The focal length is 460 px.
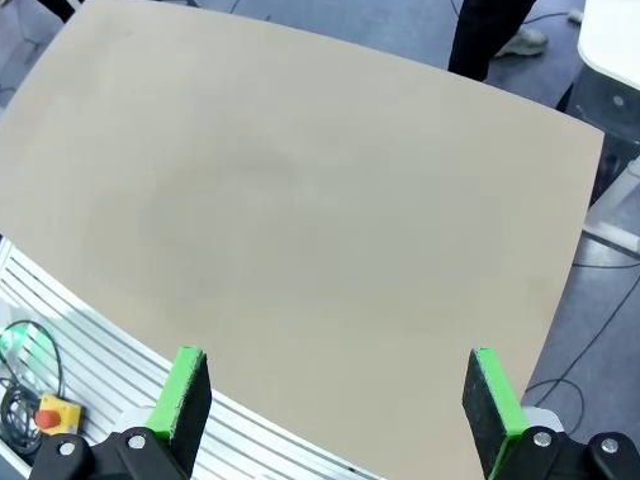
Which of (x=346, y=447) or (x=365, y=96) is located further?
(x=365, y=96)

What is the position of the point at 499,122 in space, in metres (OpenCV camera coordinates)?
(0.278, -0.182, 0.659)

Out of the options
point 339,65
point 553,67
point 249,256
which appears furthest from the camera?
point 553,67

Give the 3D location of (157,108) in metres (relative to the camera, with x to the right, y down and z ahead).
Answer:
(-0.300, -0.239, 0.785)

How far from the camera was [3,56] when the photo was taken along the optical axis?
236.9 cm

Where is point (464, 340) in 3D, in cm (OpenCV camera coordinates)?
(18.9, 13.3, 57.6)

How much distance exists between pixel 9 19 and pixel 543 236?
358.6cm

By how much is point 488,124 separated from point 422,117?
0.104m

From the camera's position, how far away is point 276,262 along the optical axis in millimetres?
654

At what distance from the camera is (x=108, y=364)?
802mm

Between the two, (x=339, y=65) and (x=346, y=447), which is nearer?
(x=346, y=447)

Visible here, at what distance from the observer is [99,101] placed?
0.825 metres

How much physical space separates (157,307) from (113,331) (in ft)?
0.744

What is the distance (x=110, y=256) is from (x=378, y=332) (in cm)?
44.9

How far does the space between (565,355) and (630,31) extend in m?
1.036

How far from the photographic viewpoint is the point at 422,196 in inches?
25.37

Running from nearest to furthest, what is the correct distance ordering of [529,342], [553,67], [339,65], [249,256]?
[529,342]
[249,256]
[339,65]
[553,67]

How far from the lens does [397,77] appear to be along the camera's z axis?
714mm

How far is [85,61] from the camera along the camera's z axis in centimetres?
87.7

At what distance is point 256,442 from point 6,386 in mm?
581

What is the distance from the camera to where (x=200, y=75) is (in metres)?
0.789

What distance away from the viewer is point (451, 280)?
60.2 centimetres

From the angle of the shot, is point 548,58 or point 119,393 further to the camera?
point 548,58
